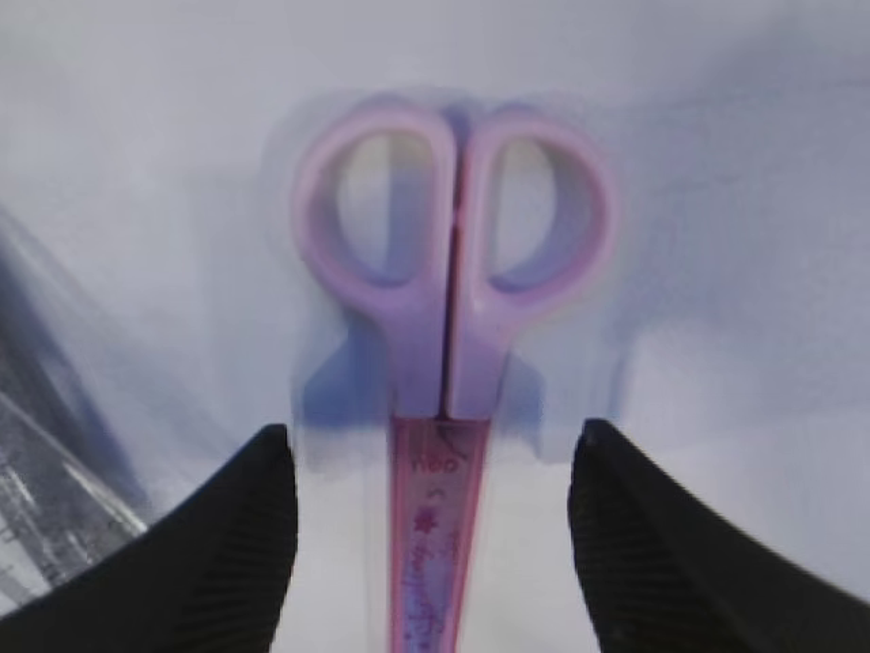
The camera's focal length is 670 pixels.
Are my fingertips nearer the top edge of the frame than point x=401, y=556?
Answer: yes
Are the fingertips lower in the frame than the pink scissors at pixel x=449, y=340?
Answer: yes
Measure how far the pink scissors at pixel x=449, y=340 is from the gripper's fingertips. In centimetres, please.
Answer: 1.9 cm
